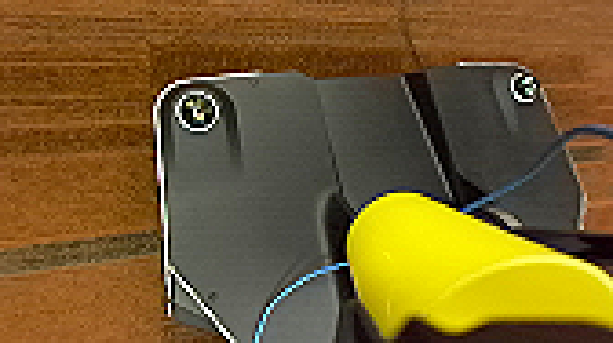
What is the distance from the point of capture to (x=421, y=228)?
0.149 m

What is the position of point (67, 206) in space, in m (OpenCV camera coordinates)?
(-0.451, 0.065, 0.624)

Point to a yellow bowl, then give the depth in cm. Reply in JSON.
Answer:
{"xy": [476, 268], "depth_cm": 12.1}

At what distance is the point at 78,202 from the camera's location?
0.630 m

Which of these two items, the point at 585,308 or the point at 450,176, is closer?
the point at 585,308

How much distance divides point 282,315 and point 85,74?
0.535 metres

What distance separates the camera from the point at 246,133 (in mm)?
442

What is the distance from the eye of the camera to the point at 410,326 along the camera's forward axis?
0.091 meters

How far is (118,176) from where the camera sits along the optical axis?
598 mm

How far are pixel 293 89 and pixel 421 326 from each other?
422mm

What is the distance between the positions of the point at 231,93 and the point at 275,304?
0.280 metres

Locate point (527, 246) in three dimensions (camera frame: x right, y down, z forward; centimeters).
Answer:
(8.5, 2.9, 12.7)

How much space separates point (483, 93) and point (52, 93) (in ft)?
2.524

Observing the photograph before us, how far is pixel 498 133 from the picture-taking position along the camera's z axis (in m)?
0.543

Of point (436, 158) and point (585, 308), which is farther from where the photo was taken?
point (436, 158)

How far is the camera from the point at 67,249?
621 mm

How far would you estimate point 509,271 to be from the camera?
0.124 metres

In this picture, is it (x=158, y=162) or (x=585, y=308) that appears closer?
(x=585, y=308)
